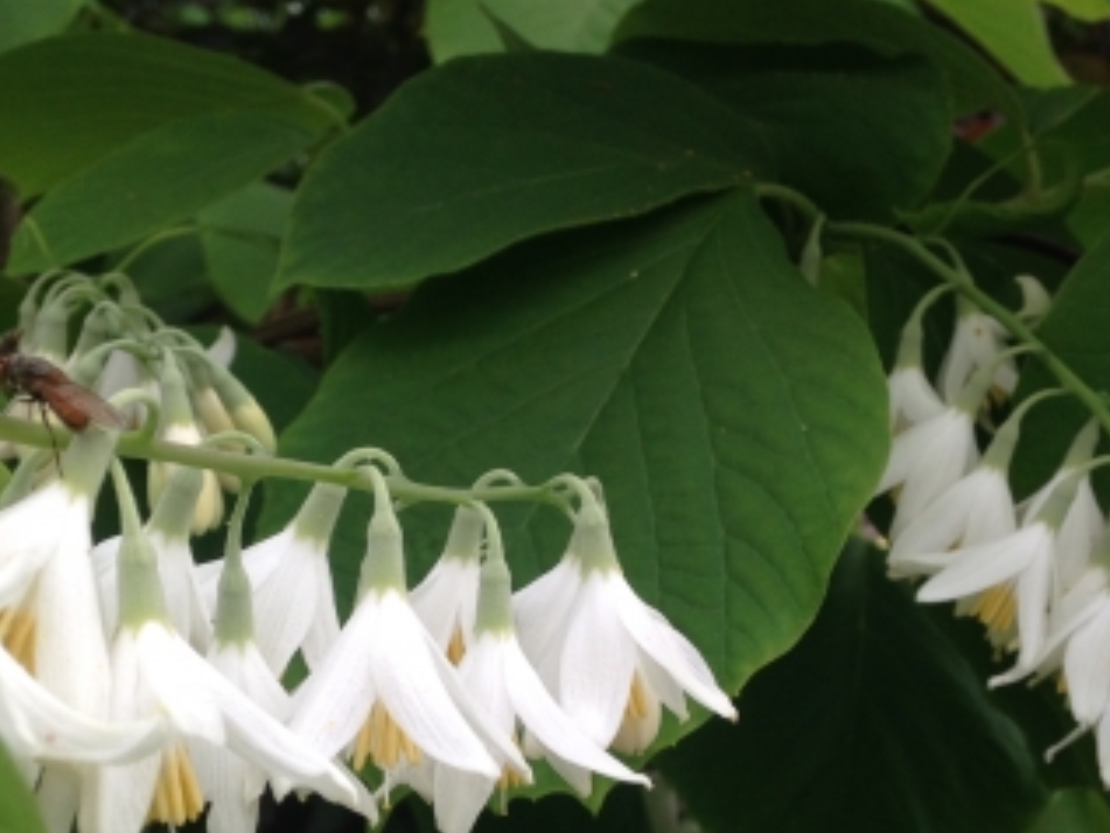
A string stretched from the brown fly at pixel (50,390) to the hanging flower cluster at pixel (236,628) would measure 2 centimeters.
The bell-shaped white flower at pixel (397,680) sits 17 centimeters from the camera.
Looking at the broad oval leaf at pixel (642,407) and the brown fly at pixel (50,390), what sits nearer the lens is the brown fly.
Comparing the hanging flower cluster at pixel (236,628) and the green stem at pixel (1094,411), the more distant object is the green stem.
